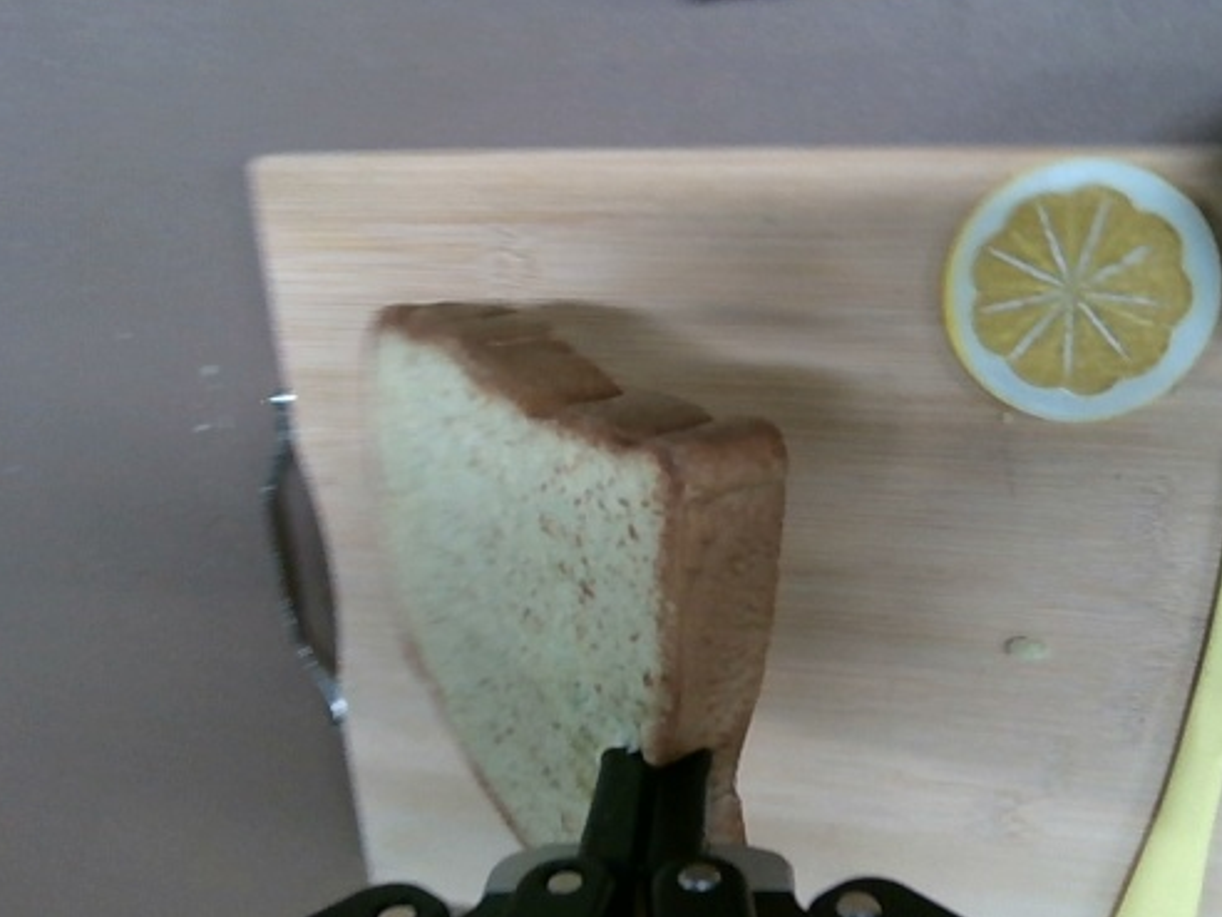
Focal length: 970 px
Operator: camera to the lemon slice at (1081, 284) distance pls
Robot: about 0.209 m
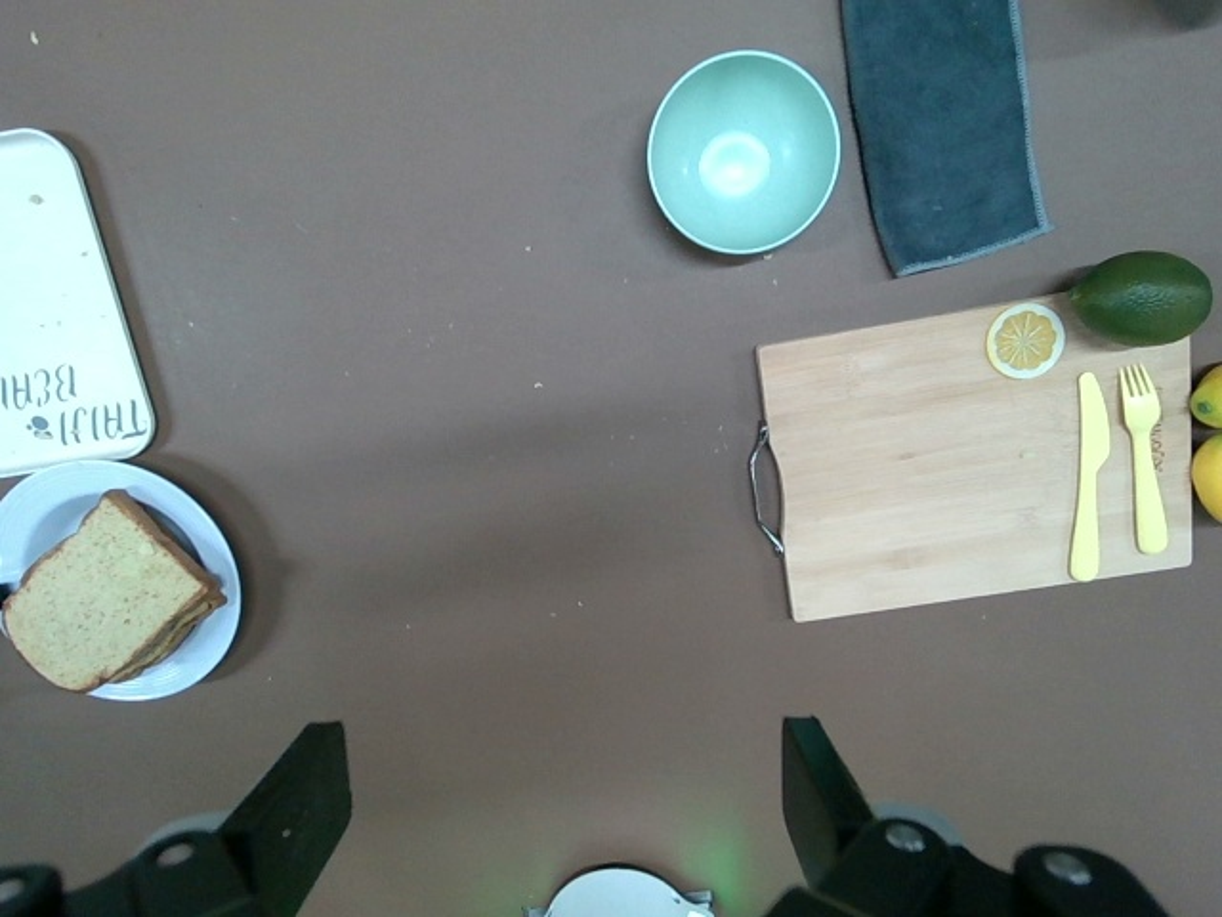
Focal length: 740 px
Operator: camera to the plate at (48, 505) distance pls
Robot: about 0.625 m
